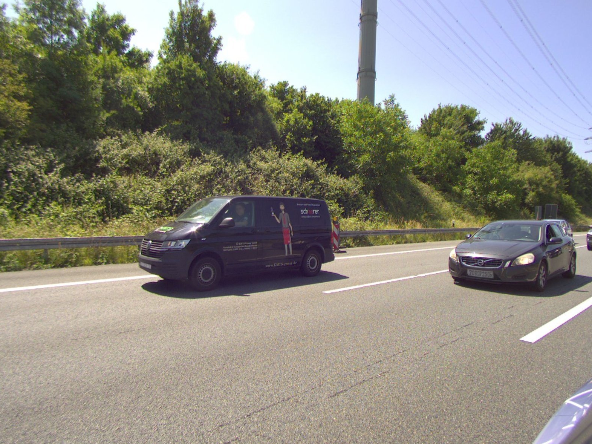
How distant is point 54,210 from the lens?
1310 cm

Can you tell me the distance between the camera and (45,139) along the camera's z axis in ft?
53.3

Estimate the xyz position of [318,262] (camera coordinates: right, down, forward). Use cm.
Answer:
(56, 100, 952)

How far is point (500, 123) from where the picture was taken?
219 feet

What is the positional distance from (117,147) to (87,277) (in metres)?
11.8

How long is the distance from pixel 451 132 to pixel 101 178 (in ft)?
117

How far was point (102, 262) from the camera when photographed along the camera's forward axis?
1106cm

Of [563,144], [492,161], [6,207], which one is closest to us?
[6,207]

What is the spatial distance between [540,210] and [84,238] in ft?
166

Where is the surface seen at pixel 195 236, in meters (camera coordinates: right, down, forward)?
(-1.95, 0.28, 7.17)

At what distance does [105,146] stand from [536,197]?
54.9 meters

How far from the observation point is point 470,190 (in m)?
42.6

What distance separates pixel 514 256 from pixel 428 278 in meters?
1.92

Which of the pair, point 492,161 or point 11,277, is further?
point 492,161

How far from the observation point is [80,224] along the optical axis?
44.7 feet

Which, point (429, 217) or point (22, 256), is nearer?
point (22, 256)

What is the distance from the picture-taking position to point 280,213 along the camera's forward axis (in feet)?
28.3

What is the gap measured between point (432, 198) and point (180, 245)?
1240 inches

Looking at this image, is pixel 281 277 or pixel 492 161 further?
pixel 492 161

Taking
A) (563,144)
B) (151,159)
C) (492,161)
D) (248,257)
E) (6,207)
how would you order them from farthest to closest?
(563,144), (492,161), (151,159), (6,207), (248,257)

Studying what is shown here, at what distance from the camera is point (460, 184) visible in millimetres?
43715

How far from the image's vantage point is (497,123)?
6692cm

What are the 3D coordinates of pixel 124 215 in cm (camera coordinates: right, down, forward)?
(-622, -24, 1330)
